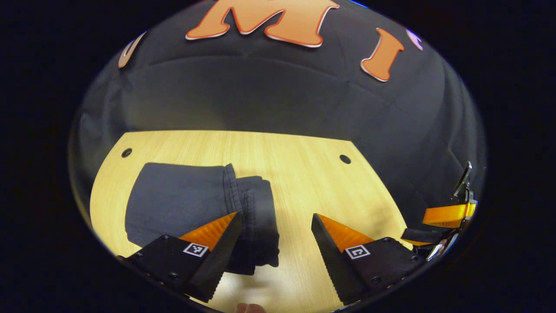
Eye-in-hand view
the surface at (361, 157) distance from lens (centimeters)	57
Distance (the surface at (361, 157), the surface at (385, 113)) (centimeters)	27
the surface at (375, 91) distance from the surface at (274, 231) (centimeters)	59
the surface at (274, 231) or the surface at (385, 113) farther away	surface at (385, 113)
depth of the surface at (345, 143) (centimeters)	63
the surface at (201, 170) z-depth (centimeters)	31
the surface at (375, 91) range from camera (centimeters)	36
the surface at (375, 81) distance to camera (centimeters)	33
